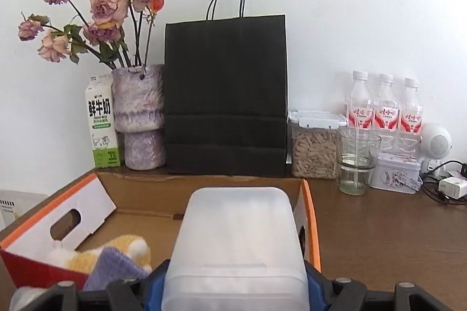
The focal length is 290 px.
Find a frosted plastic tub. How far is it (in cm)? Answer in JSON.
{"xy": [236, 259], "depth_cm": 11.3}
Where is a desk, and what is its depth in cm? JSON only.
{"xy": [412, 247], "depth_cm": 35.0}
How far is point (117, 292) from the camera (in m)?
0.08
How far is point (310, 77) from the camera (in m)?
0.59
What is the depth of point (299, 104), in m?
0.62
